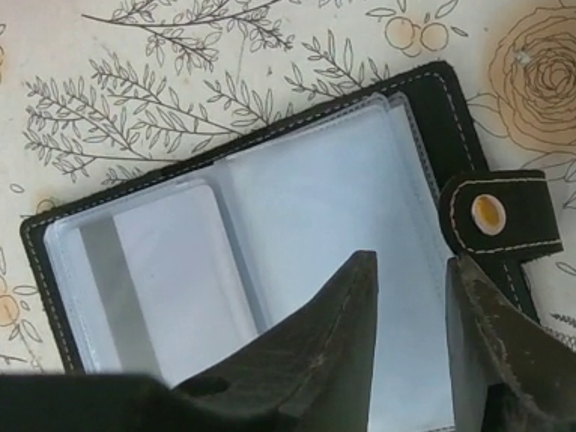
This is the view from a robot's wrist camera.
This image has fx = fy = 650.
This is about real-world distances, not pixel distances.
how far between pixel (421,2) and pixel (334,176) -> 57 mm
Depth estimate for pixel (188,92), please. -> 220 mm
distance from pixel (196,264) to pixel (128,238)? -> 25 mm
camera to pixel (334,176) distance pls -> 190 mm
